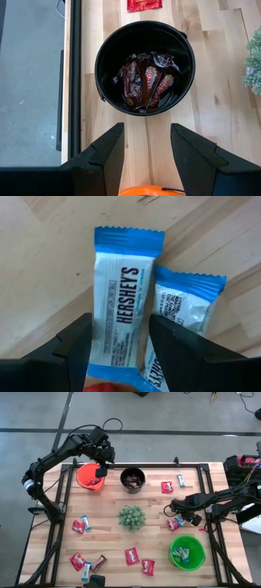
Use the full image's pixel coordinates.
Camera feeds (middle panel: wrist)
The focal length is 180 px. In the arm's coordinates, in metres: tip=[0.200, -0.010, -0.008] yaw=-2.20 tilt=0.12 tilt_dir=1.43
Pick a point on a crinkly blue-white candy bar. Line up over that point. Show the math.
Crinkly blue-white candy bar: at (121, 302)
Spot straight below the gripper: (126, 322)
Gap right in the picture ≈ -0.004 m
Gap up in the picture ≈ 0.018 m
Picture right, in the arm's axes = (cos(yaw), sin(yaw)) = (cos(-2.20), sin(-2.20)) = (-0.589, -0.808)
Picture up, in the arm's axes = (-sin(yaw), cos(yaw)) = (0.808, -0.589)
Move = gap right × picture right + gap up × picture up = -0.004 × (-0.589, -0.808) + 0.018 × (0.808, -0.589) = (0.017, -0.007) m
Target = tip + move = (0.200, -0.010) + (0.017, -0.007) = (0.217, -0.017) m
Distance to move = √(0.017² + (-0.007)²) = 0.018 m
Lined up to begin with (within 0.02 m)? 0.018 < 0.02, so yes
